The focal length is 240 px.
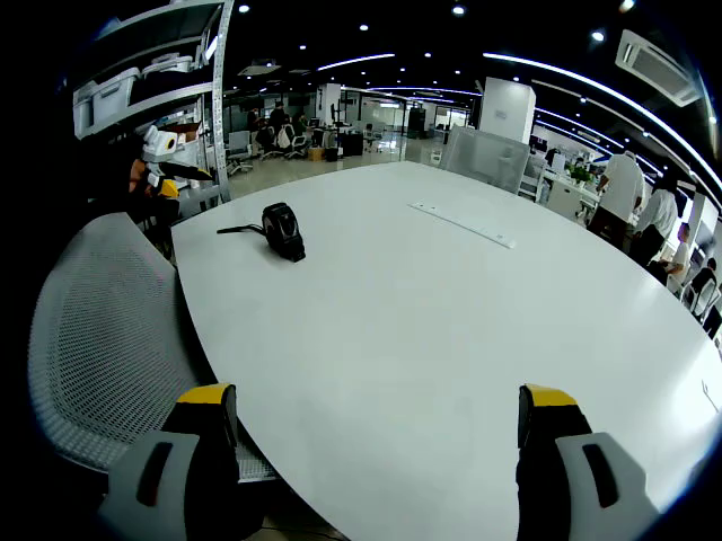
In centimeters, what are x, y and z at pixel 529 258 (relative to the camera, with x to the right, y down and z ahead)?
(37.7, -4.4, 47.5)

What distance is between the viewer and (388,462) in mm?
171

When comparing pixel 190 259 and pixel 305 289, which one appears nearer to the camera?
pixel 305 289

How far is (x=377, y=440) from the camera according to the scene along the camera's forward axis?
19.0 cm

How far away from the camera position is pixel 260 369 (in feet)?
0.792

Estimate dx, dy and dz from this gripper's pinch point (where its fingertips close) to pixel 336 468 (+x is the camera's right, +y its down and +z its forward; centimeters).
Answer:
(-3.4, 11.0, 3.9)

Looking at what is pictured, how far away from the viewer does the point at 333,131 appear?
13.918 feet

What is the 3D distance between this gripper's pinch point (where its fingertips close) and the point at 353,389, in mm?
124

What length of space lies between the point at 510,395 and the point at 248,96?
731.2cm

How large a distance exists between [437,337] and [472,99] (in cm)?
693.6

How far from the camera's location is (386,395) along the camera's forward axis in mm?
230

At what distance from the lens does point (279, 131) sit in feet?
14.149

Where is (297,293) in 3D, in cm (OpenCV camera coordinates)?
(-10.7, 2.4, 34.5)

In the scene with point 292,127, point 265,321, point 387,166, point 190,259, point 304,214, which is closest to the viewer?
point 265,321

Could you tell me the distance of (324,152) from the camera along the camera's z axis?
13.978 feet

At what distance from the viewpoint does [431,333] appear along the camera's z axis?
11.80 inches

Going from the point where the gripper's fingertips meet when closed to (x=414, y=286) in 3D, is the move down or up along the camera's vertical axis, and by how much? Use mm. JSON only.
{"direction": "up", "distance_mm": 47}

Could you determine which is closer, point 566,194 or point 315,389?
point 315,389

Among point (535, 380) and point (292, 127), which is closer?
point (535, 380)

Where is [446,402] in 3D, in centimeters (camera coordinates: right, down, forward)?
(8.2, 13.4, 22.2)

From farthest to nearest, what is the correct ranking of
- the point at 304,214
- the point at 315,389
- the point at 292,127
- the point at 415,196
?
the point at 292,127 → the point at 415,196 → the point at 304,214 → the point at 315,389

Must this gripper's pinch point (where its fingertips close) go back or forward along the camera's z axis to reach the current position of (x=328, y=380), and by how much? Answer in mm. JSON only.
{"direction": "forward", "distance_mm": 115}

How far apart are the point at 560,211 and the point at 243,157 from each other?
5547mm

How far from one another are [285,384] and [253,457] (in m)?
0.091

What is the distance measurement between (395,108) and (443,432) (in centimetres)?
671.3

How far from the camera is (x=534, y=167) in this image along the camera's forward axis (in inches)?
82.33

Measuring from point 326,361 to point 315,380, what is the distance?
2.8 centimetres
